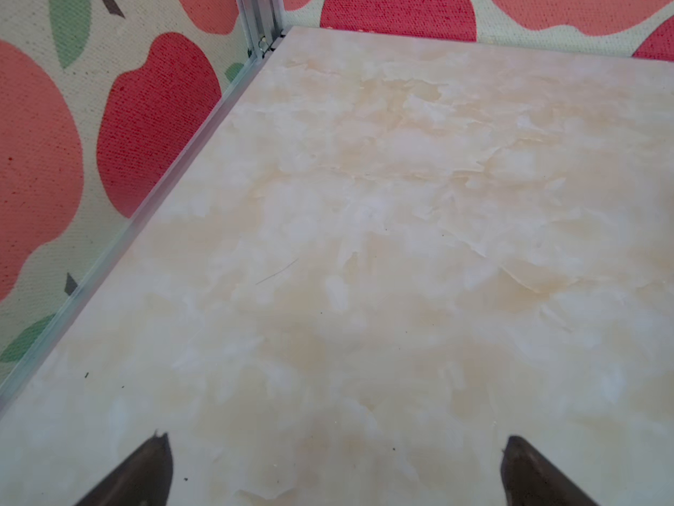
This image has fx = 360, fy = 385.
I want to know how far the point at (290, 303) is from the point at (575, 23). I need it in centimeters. 38.9cm
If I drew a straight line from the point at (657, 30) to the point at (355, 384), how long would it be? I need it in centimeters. 42.4cm
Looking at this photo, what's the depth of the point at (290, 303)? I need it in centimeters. 22.7cm
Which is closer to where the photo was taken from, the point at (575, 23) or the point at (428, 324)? the point at (428, 324)
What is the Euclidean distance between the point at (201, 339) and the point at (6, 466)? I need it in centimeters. 11.0cm
